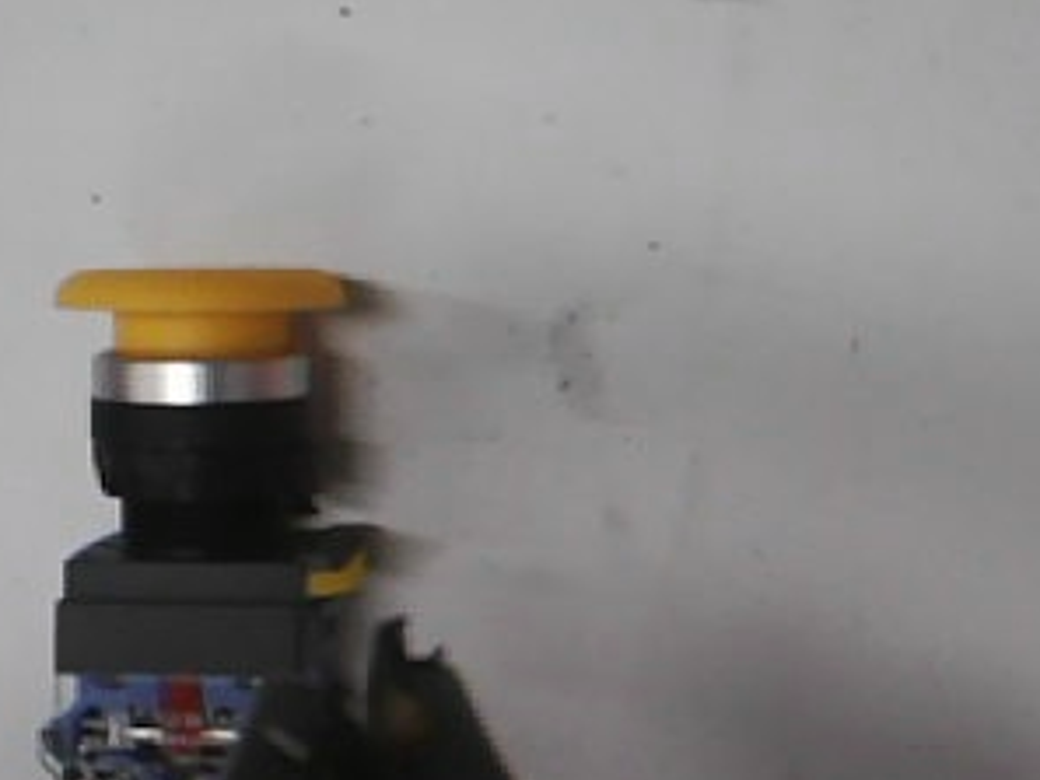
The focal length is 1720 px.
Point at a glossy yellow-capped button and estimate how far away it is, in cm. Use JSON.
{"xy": [173, 313], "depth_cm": 22.0}
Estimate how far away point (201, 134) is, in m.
0.252
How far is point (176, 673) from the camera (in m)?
0.222
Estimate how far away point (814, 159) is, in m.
0.239
